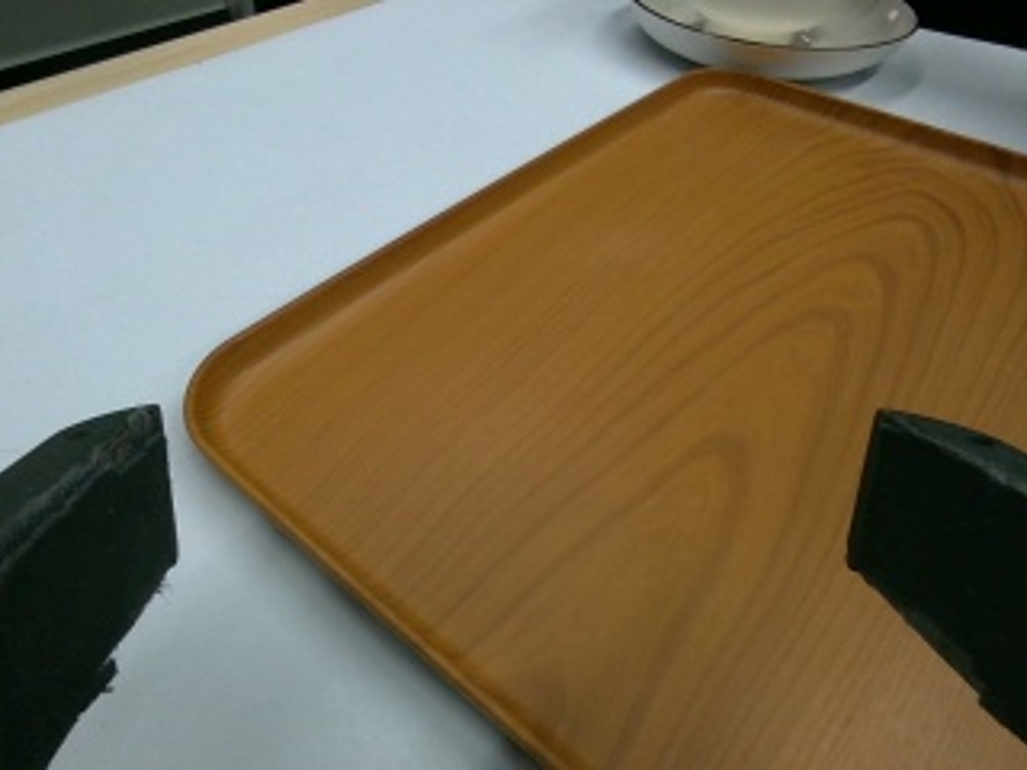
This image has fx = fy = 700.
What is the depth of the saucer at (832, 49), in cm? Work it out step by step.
Actual size ≈ 13.9 cm
Opposite edges: (656, 40), (903, 40)
Size in the image = 903 − 656 = 247 px
Depth = focal length × actual size ÷ size in the image = 700 × 13.9 ÷ 247 = 39.4 cm
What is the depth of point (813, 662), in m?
0.172
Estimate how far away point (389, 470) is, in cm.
21.1
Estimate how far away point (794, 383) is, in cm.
23.9
